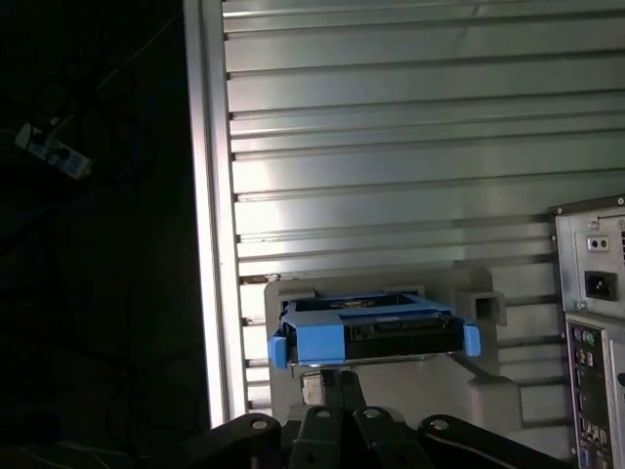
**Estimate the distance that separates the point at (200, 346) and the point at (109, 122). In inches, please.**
29.5

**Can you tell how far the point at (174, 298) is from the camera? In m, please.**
1.180

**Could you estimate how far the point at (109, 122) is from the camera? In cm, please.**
119.4

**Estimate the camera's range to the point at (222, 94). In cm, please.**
37.2

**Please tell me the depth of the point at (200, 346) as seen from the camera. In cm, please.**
117.9

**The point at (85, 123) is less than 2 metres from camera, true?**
Yes

